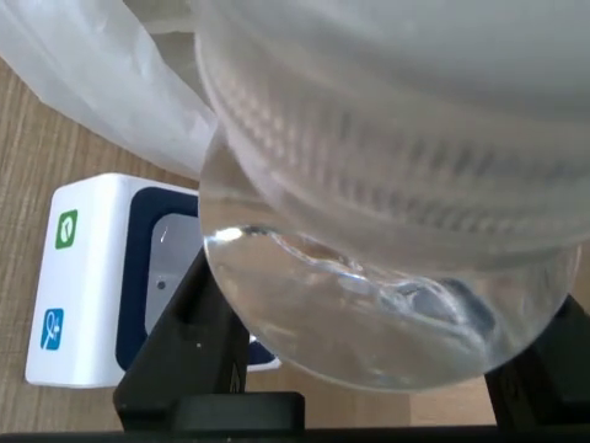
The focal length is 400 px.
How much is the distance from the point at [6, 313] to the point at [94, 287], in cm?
5.6cm.
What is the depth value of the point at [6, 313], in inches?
8.1in.
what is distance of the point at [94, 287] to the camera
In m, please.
0.193m.
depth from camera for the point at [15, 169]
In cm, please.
21.8cm.
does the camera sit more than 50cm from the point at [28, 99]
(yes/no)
No.
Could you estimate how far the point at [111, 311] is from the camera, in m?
0.194m.
